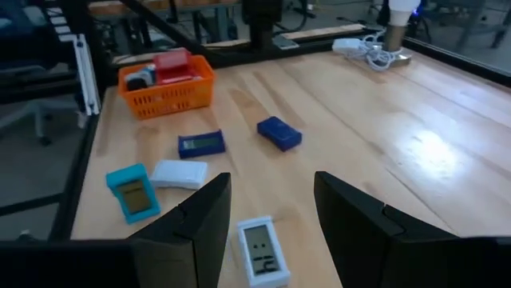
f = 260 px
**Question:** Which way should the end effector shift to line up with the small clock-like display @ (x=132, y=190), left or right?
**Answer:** left

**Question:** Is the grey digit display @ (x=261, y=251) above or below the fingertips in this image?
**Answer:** below

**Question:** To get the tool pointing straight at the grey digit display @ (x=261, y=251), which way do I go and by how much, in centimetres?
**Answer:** 0 to the left and 13 down

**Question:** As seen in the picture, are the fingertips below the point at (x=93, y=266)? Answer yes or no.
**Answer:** no

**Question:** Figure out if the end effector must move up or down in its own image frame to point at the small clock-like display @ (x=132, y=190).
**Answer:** down

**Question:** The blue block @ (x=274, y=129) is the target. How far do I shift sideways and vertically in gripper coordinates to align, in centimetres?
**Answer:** 2 to the right and 6 down

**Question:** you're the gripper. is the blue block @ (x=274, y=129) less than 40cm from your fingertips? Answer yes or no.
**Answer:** yes

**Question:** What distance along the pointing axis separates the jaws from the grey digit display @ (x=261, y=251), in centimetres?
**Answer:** 10

